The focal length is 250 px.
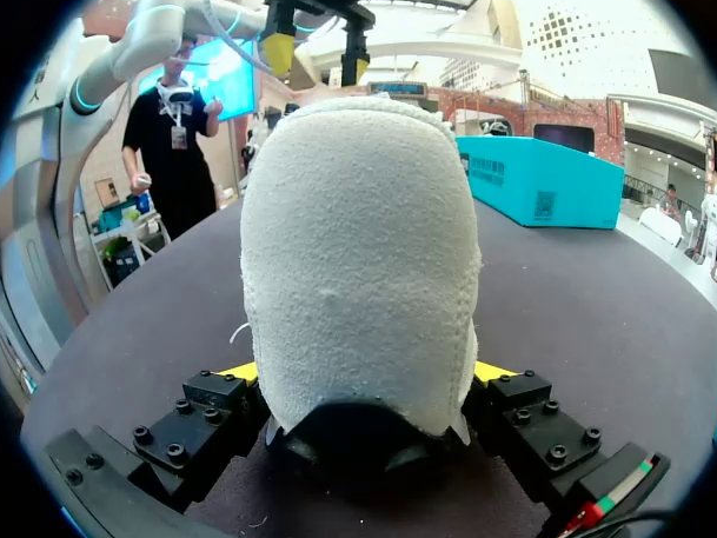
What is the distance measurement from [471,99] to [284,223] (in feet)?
23.531

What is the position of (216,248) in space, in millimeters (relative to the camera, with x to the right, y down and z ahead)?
(-215, -31, 330)

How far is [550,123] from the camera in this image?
379.8 cm

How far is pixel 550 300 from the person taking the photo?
0.165 m

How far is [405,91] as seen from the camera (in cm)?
543.1

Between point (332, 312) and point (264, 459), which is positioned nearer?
point (332, 312)

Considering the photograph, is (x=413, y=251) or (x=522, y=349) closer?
(x=413, y=251)

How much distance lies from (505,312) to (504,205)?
29.2 cm

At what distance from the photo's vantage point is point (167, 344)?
0.501 feet

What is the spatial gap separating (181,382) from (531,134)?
22.666ft

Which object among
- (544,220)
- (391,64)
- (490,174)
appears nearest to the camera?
(544,220)

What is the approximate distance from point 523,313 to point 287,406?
0.177m

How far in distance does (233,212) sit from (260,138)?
442.7 cm

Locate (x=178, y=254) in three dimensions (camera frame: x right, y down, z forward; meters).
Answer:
(-0.299, -0.024, 0.332)

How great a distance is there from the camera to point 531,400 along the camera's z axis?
0.189 ft

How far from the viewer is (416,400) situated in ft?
0.184

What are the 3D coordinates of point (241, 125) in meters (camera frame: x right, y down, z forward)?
(-2.080, -2.529, 3.495)

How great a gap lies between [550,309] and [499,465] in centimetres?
13.9

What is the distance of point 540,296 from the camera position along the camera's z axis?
6.79 inches

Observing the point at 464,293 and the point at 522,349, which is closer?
the point at 464,293

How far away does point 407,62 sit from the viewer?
5.050 meters

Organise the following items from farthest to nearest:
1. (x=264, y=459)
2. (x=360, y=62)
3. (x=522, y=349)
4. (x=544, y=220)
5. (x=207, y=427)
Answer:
(x=544, y=220) → (x=360, y=62) → (x=522, y=349) → (x=264, y=459) → (x=207, y=427)

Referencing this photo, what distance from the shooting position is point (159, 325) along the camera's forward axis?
0.570 ft
